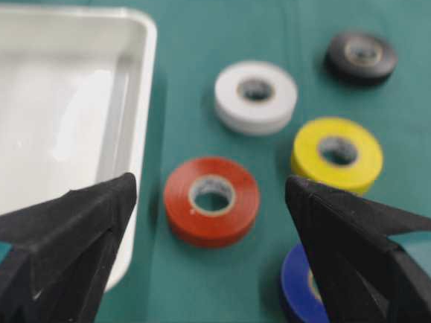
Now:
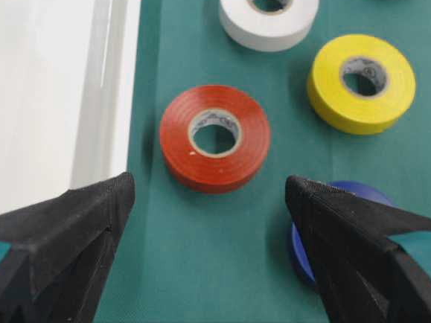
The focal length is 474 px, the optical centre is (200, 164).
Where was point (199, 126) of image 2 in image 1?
[198, 190]
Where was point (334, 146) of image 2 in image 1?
hidden
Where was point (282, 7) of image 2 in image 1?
[267, 97]
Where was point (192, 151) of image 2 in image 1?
[192, 209]
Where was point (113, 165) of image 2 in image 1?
hidden
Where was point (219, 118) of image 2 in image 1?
[216, 184]
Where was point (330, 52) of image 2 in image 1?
[308, 131]
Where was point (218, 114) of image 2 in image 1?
[214, 179]
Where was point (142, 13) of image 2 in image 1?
[150, 103]
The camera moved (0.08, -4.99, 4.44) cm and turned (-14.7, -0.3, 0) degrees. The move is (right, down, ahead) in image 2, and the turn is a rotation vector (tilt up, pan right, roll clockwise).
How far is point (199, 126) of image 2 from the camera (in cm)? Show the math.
Match in image 1: (198, 190)
Lens distortion: small
With the camera's turn undone = (198, 190) rotated by (14.7, 0.3, 0) degrees = (200, 67)
Parallax in y = 67 − 126 = -59 px
Pixels from centre = 67 − 164 = -97 px
Depth = (focal length × move down − pixels from centre × move ahead) ÷ parallax = (474 × (-4.99) − (-97) × 4.44) ÷ (-59) = (-2365.26 − (-430.68)) ÷ (-59) = -1934.58 ÷ (-59) = 32.8 cm
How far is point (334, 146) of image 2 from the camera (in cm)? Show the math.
Match in image 1: hidden, so can't triangulate
Depth by eye ≈ 33.9 cm
